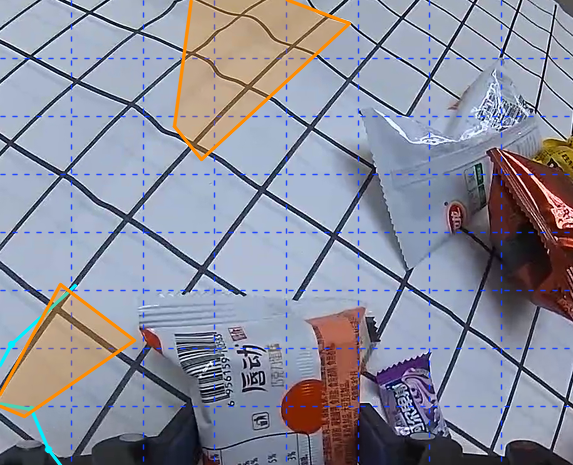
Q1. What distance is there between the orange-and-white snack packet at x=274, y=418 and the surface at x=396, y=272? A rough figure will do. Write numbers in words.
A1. Eleven centimetres.

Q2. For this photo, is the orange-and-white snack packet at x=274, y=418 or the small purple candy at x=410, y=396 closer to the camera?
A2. The orange-and-white snack packet.

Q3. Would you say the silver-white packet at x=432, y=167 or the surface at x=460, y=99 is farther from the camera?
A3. The surface at x=460, y=99.

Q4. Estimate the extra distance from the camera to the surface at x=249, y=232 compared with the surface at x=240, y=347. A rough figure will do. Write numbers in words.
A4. Eight centimetres.

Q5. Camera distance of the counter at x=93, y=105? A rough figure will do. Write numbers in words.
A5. Twenty-one centimetres.

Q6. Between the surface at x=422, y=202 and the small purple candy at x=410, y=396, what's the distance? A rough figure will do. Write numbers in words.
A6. Nine centimetres.

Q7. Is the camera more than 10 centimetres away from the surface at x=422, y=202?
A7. Yes.

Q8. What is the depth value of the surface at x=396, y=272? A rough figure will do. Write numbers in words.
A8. Twenty-one centimetres.

